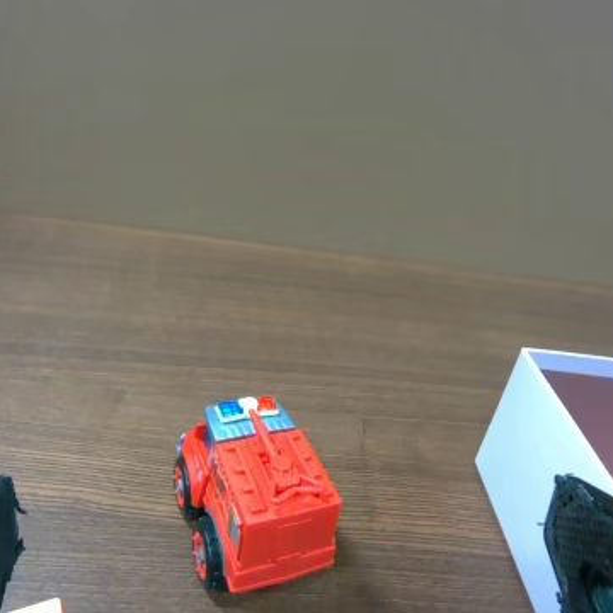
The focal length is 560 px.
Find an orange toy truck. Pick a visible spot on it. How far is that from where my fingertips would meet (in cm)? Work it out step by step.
Where the fingertips would meet: at (280, 504), depth ~ 9.5 cm
Orange toy truck: at (256, 492), depth ~ 22.9 cm
Ahead = object depth - fingertip depth = 22.9 - 9.5 = 13.4 cm
Right of the fingertips ~ -1.1 cm
Down from the fingertips ~ 4.3 cm
Straight-line distance = sqrt(ahead**2 + right**2 + down**2) = sqrt(13.4**2 + (-1.1)**2 + 4.3**2) = 14.1 cm
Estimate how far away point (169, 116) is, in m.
0.563
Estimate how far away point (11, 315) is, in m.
0.435
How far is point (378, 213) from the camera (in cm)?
61.1
